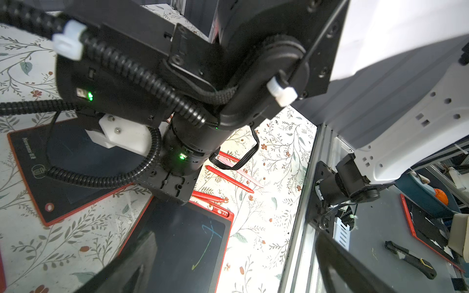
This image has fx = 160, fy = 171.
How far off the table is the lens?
Around 0.294 m.
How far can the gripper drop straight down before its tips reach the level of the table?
Around 0.196 m.
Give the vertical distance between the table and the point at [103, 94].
Around 0.208 m.
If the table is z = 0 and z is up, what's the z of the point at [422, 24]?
Around 0.300 m.
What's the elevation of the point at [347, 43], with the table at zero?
Around 0.282 m.
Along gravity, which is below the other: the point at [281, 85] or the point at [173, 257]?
The point at [173, 257].
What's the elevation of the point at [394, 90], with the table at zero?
Around 0.203 m.
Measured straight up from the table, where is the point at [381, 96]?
Around 0.174 m.
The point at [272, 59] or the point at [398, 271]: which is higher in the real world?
The point at [272, 59].
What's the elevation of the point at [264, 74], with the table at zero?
Around 0.259 m.
